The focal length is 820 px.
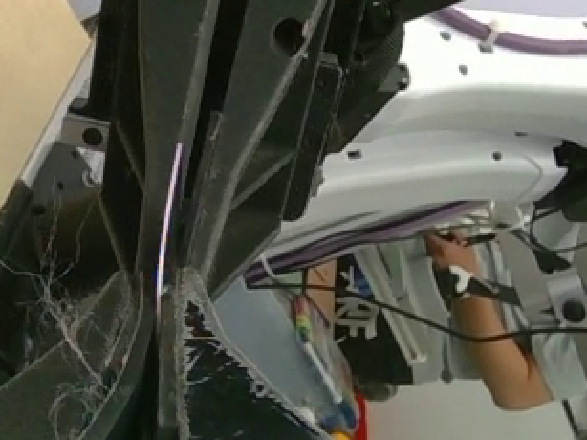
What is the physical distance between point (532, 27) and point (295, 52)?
266 millimetres

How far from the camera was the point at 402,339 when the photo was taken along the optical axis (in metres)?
1.573

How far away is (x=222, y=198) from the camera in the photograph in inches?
7.23

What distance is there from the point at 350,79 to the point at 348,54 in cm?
11.3

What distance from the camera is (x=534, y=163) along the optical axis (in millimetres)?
490

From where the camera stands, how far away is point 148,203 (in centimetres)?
17.9

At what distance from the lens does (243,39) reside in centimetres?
19.4

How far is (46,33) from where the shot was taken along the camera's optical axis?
2.094 feet

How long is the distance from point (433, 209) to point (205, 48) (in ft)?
1.206

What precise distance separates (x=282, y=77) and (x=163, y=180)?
39 mm

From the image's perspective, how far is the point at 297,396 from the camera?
920mm

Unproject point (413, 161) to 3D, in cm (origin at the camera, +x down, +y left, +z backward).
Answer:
(-3.4, -6.7, -47.5)

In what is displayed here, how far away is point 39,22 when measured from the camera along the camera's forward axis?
0.633 meters

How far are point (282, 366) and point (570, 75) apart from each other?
1.814 feet

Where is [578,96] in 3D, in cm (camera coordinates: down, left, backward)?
(-6.3, -14.3, -42.9)

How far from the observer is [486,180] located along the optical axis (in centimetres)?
49.1

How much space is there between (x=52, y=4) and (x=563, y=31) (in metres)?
0.417

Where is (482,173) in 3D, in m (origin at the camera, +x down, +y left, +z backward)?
(-0.028, -0.107, -0.485)
